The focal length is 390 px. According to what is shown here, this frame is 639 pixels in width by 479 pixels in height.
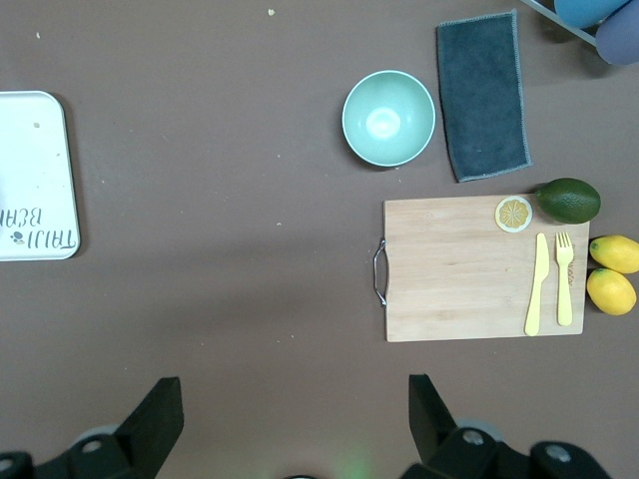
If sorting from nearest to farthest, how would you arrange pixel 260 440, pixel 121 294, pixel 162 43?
pixel 162 43 < pixel 121 294 < pixel 260 440

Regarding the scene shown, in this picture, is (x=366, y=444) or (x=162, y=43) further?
(x=366, y=444)

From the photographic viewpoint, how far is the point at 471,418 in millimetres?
678

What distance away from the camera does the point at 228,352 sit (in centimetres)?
66.2

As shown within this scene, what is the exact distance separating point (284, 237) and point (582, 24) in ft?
1.733

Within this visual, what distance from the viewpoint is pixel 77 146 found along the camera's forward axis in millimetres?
609

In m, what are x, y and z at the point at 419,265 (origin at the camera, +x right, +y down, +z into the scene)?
(0.160, 0.041, 0.630)

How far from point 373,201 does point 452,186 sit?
12.8 cm

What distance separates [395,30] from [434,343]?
505 mm

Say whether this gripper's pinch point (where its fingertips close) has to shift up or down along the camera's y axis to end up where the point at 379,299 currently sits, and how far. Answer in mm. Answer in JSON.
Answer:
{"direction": "down", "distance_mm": 38}

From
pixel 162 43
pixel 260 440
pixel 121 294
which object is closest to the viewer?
pixel 162 43

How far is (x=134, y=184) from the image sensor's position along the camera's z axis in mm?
618

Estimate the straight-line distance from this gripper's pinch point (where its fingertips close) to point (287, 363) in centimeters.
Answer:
52.5

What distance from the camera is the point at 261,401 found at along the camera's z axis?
676 millimetres

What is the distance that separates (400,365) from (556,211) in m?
0.347

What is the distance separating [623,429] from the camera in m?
0.679

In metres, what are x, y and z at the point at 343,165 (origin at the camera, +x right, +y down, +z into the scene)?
(0.035, -0.120, 0.611)

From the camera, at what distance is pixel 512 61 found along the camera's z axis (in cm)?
58.4

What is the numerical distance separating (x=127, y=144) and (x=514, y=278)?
2.170 feet

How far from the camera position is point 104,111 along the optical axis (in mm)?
600

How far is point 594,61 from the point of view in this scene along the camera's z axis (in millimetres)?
586

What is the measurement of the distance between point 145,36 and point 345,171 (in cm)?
36.8

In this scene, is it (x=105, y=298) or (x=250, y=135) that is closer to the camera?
(x=250, y=135)

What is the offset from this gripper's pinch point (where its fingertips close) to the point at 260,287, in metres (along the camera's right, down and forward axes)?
(-0.091, 0.018, 0.480)

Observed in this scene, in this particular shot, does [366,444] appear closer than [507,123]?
No

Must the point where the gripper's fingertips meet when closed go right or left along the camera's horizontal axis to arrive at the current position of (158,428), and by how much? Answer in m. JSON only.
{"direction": "left", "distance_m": 0.043}

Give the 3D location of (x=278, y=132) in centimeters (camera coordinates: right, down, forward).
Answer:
(-6.8, -17.0, 60.3)
